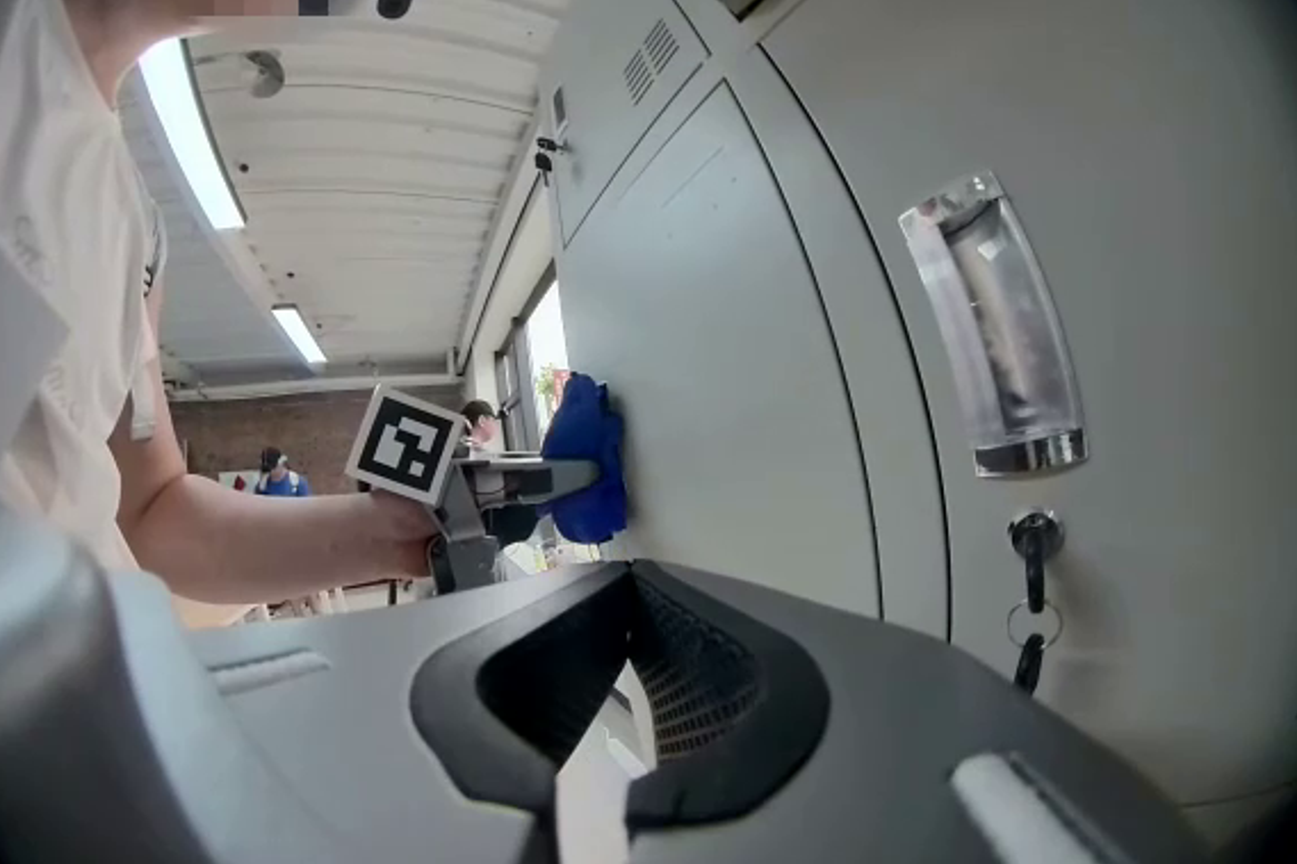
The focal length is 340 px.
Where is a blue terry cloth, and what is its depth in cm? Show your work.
Location: (584, 429)
Opposite edges: (581, 374), (586, 543)
Span in the image = sqrt((586 - 581)^2 + (543 - 374)^2) = 169 px
Actual span ≈ 14.9 cm
Depth = focal length * actual span / span in the image = 340 * 14.9 / 169 = 30.0 cm
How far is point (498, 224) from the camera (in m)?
2.118
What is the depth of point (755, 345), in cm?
17.7
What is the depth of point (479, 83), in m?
1.236
